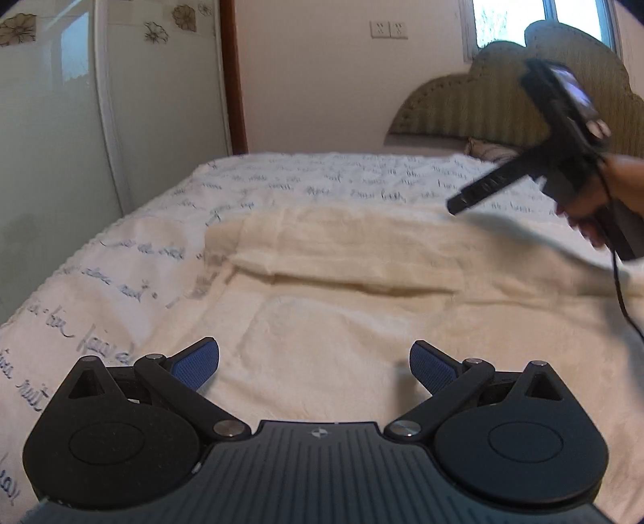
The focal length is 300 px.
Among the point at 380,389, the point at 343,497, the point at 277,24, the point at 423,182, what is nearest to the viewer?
the point at 343,497

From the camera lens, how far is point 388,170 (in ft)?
1.746

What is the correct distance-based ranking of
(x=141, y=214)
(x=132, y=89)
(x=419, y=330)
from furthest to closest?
(x=132, y=89) → (x=141, y=214) → (x=419, y=330)

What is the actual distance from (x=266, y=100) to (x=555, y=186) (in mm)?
1472

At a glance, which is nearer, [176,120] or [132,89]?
[132,89]

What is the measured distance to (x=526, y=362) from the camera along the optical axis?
0.477 ft

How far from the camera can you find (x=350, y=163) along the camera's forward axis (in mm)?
595

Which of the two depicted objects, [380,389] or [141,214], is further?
[141,214]

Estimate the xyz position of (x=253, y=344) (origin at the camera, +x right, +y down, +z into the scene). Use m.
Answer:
(-0.038, 0.043, 0.169)

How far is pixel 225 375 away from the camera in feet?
0.496

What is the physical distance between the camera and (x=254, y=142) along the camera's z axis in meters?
1.483

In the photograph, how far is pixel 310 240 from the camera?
0.245m

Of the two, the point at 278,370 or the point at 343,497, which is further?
the point at 278,370

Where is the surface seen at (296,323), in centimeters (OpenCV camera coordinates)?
(-1.3, 3.2, 17.8)

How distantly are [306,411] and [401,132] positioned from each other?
1.407 metres

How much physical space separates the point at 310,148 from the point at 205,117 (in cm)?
55.7

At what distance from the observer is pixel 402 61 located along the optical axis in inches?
44.17

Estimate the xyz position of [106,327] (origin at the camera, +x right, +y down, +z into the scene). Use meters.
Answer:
(-0.169, 0.045, 0.193)

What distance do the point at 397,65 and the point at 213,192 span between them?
47.92 inches

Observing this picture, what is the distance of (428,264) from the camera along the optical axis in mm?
225

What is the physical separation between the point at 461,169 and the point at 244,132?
1.239 metres

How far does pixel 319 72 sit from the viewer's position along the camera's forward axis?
4.031 ft

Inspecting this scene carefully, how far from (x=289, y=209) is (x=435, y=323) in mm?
160
